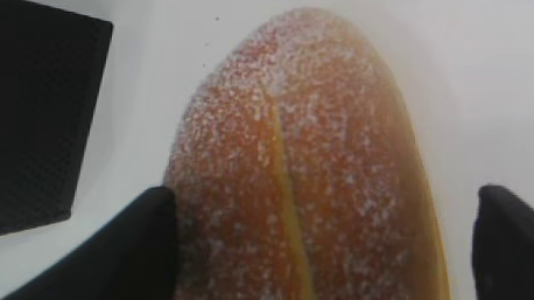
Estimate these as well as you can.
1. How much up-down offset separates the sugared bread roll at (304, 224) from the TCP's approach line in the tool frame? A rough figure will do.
1 centimeter up
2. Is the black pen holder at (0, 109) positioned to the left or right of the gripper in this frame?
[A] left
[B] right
A
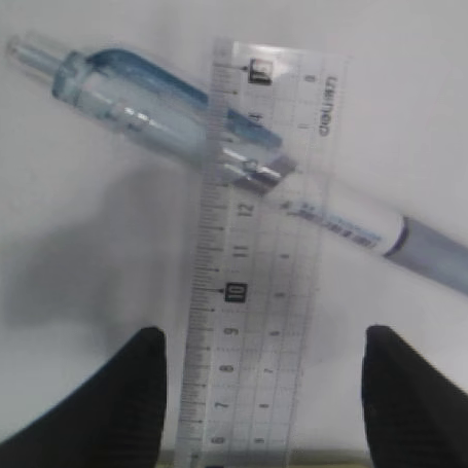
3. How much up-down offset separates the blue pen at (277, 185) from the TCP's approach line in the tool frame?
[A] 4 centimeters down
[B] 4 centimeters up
B
